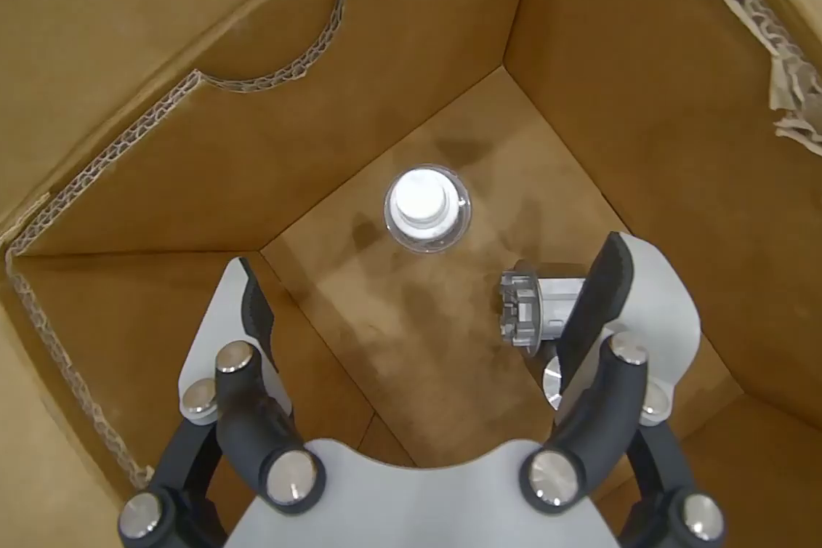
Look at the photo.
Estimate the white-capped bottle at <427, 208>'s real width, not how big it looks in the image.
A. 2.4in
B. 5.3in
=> A.
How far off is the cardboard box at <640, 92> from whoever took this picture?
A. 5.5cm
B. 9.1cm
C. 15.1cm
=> C.
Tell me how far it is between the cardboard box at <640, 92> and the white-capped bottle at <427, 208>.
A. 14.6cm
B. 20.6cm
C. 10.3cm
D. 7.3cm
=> A.
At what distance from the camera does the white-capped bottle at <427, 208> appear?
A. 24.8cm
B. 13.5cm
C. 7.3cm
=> A.
